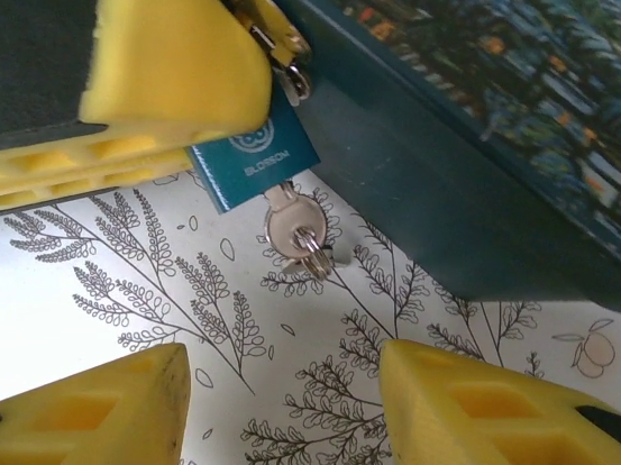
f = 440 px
Q: How much do the fingers need to go left or right to get in line with the brass clasp @ (259, 20)?
A: 0.5 cm left.
Q: In the gripper's own frame, where vertically is the brass clasp @ (259, 20) compared with the gripper's line of pointing?
[a] 6.7 cm down
[b] 6.7 cm up
A: b
Q: Determine the axial distance between the fingertips and the brass clasp @ (259, 20).
A: 1.5 cm.
